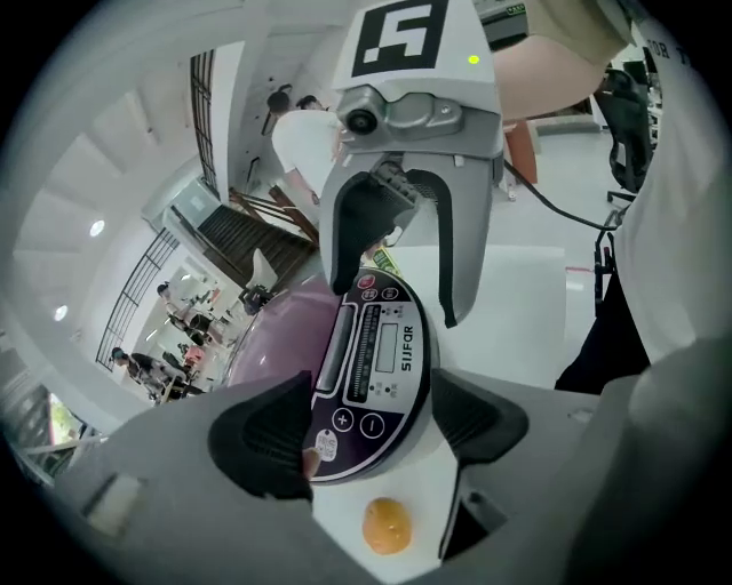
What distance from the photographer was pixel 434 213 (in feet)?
6.10

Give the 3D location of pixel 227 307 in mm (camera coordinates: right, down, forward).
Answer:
(-2207, 305, 2259)

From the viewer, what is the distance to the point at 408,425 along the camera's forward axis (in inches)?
3.49

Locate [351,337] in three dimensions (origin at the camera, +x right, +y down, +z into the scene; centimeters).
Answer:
(-1.3, 4.1, 13.9)

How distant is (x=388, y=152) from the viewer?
0.360ft

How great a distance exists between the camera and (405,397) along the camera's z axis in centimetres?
9.9

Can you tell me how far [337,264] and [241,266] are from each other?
13.769 ft

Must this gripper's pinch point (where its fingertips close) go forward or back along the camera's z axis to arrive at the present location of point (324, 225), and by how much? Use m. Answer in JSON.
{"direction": "forward", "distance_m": 0.031}

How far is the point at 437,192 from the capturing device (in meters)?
0.10

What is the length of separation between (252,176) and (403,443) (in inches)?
218.09

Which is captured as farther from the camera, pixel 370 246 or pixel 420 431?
pixel 370 246

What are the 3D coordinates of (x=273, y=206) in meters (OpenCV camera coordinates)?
(-1.675, -1.479, 2.690)

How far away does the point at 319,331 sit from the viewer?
0.515 ft

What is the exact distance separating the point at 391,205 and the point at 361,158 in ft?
0.18

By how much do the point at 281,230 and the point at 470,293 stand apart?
4.07m

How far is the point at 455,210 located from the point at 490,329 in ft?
0.88

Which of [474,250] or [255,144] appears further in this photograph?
[255,144]

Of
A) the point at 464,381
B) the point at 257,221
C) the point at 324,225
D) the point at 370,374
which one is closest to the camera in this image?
the point at 464,381

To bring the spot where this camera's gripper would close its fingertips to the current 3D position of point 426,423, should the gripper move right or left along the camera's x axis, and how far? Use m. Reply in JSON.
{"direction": "right", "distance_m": 0.034}

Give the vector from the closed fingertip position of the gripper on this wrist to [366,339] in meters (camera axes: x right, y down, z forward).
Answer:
(-0.009, -0.012, 0.024)

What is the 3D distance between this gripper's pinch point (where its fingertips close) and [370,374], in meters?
0.01

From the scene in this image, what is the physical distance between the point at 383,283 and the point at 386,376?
0.307ft

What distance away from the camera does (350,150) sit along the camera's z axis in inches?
4.66

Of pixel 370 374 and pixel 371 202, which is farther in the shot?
pixel 371 202

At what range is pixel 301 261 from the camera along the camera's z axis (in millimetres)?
3095

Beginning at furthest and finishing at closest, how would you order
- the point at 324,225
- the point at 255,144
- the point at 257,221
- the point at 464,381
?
the point at 257,221, the point at 255,144, the point at 324,225, the point at 464,381

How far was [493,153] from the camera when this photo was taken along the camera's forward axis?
2.91 inches
